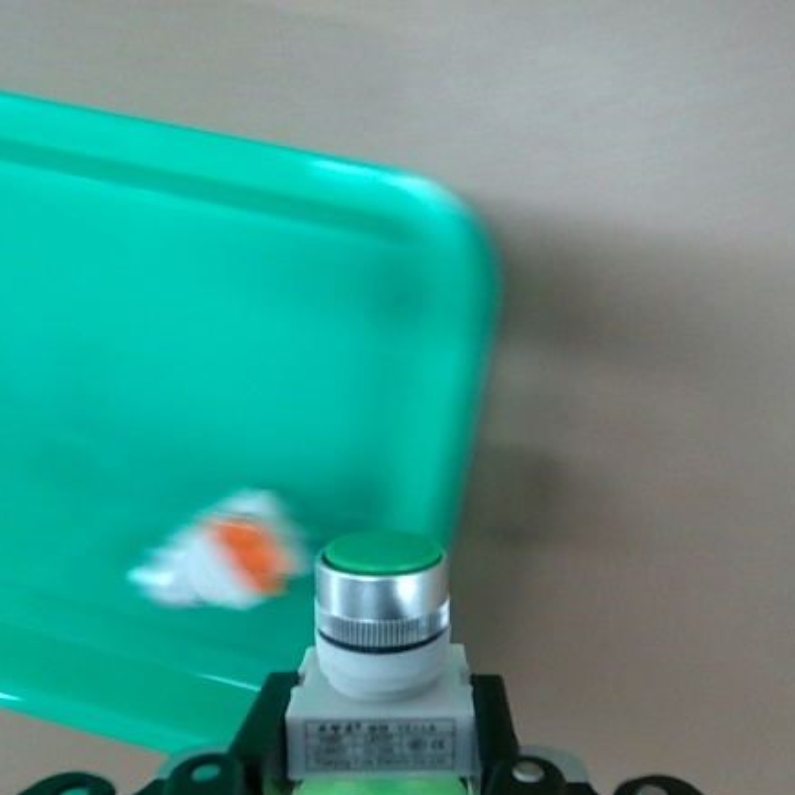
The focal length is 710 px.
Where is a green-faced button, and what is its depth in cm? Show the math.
Pixel: (375, 552)
Edge pixels: (324, 553), (443, 553)
Apparent size = 443 - 324 = 119 px
Actual size ≈ 2.6 cm
Depth = focal length * actual size / apparent size = 710 * 2.6 / 119 = 15.5 cm
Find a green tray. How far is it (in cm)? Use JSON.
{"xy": [112, 320], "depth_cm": 28.1}
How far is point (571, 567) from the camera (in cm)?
28.5
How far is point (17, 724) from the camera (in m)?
0.37
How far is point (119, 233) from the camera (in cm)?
26.7
